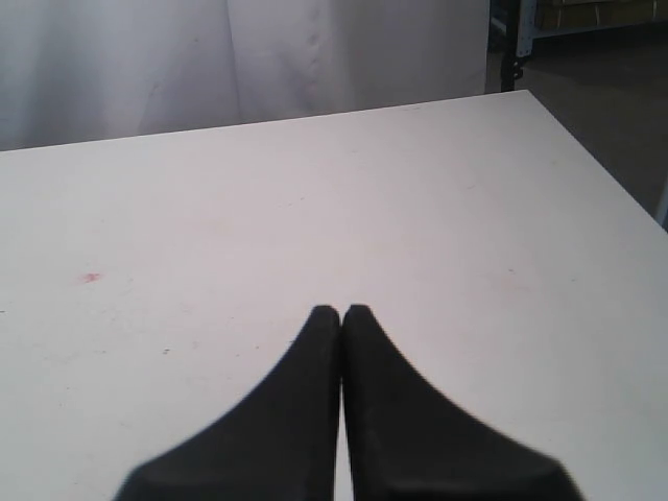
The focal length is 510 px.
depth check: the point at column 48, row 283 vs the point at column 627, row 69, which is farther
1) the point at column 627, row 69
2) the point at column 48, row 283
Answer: 1
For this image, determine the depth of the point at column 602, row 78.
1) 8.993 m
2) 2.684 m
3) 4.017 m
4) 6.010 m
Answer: 2
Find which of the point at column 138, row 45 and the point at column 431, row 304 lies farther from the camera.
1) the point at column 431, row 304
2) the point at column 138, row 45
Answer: 2
